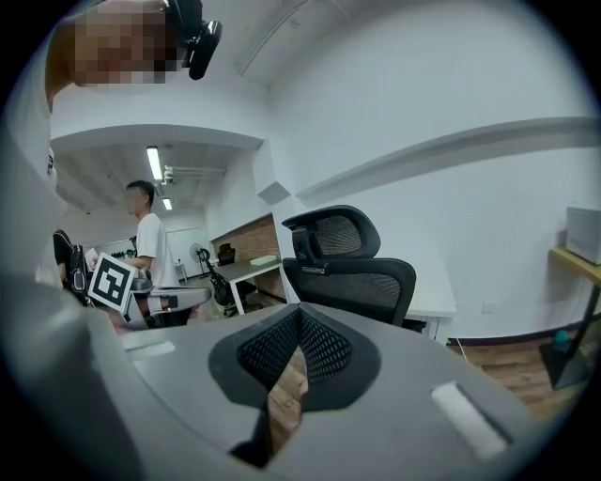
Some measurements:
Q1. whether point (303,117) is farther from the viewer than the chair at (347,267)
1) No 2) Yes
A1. 2)

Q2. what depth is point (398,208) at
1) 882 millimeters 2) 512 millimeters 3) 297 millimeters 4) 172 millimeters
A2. 1)

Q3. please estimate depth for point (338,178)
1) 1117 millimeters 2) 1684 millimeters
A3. 1)

